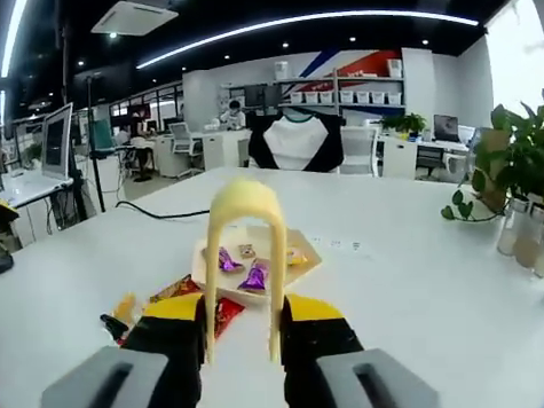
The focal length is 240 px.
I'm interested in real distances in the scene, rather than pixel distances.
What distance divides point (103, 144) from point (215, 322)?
1.863 m

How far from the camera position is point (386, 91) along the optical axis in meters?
3.971

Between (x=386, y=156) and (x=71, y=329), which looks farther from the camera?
(x=386, y=156)

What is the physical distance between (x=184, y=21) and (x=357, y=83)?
3470mm

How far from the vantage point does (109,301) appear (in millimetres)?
286

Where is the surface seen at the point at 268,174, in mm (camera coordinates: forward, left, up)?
(1027, 14, 125)

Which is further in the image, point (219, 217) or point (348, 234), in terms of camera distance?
point (348, 234)

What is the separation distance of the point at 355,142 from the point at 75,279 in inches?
94.54

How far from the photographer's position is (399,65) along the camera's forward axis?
3604 mm

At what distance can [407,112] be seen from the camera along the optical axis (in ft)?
12.602

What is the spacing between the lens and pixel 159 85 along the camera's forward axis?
4.943 meters

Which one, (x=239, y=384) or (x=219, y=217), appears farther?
(x=239, y=384)

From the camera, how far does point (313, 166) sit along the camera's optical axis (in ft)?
3.557

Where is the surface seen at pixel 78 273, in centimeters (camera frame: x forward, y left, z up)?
(33.4, 35.9, -14.2)

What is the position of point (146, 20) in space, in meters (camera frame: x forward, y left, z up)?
(2.125, 1.570, 2.394)

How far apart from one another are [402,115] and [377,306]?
467.8 cm

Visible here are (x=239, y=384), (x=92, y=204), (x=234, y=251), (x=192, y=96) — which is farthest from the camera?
(x=192, y=96)

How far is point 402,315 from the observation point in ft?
0.882

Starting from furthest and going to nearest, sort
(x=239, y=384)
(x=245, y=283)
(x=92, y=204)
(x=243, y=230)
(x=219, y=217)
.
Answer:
(x=92, y=204) > (x=243, y=230) > (x=245, y=283) > (x=239, y=384) > (x=219, y=217)

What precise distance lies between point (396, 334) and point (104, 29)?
3871 millimetres

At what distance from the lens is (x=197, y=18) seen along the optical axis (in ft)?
9.859

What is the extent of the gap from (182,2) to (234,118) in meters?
2.431

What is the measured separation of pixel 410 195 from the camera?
2.334 ft
